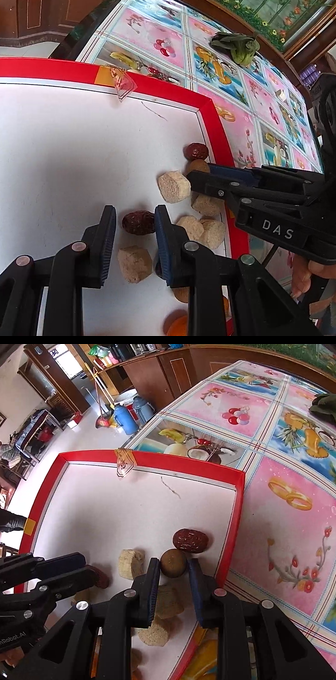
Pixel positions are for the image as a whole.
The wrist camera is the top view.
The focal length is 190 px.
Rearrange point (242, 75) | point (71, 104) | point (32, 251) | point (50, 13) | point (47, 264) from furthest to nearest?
point (50, 13), point (242, 75), point (71, 104), point (32, 251), point (47, 264)

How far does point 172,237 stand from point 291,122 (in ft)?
1.75

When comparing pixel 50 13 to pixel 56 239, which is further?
pixel 50 13

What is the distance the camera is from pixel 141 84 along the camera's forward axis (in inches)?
6.53

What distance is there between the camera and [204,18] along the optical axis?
0.42m

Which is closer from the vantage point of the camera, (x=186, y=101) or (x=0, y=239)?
(x=0, y=239)

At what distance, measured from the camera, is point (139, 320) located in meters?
0.11

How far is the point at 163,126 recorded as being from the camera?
187 mm

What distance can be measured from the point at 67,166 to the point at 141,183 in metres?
0.06

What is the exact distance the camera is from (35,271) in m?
0.06

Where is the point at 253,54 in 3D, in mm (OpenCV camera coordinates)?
(215, -260, 354)

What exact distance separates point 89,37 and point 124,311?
0.957ft

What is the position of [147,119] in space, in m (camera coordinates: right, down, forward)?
(-0.020, -0.047, 0.179)

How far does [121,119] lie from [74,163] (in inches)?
2.43

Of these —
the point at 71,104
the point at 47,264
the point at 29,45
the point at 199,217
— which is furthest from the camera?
the point at 29,45

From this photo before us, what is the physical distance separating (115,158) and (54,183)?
0.172ft

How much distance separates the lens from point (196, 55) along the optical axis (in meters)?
0.30

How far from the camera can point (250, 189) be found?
0.12 meters

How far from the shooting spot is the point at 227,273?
69mm

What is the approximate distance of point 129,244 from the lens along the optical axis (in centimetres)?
13.0

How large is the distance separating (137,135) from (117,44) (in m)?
0.14

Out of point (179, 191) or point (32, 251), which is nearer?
point (32, 251)

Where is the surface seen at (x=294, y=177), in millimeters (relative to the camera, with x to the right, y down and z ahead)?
(118, 9, 144)
